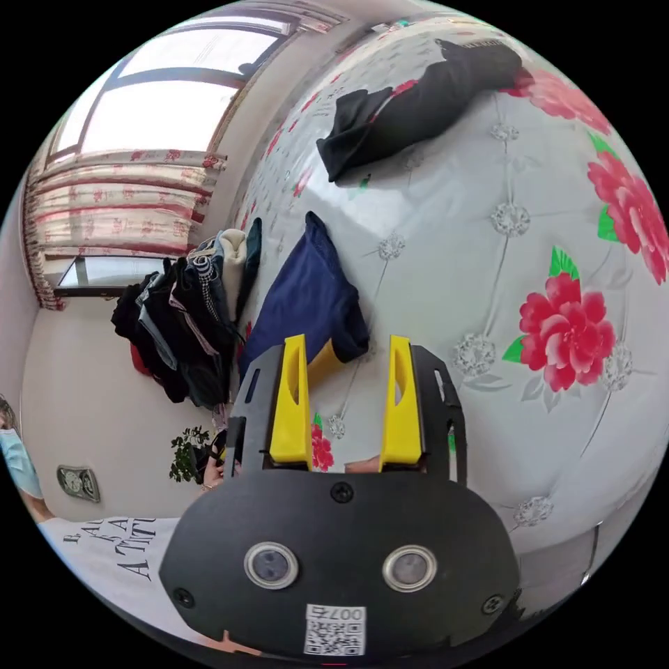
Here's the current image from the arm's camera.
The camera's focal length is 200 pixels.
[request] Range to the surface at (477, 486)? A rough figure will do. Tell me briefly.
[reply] Its depth is about 123 millimeters.
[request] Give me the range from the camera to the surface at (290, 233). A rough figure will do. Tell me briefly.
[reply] That's 469 millimeters.
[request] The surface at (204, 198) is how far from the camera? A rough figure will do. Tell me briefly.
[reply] It's roughly 1351 millimeters from the lens.
